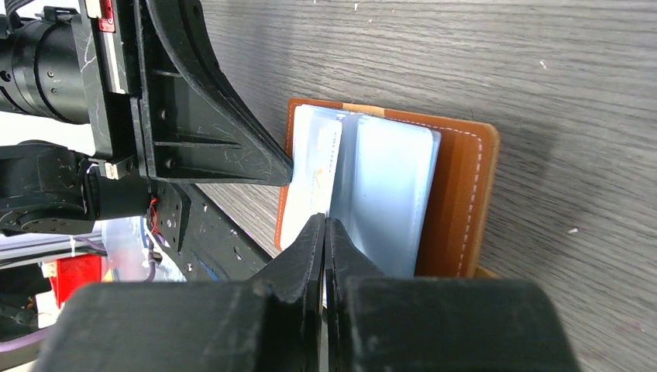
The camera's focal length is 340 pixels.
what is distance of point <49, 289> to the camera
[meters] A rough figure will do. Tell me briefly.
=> Depth: 1.14 m.
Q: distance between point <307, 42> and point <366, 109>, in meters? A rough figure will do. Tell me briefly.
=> Around 0.08 m, point to point.
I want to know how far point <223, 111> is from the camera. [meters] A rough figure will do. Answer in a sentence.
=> The depth is 0.18 m.
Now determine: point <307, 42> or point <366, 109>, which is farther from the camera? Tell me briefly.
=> Point <307, 42>.
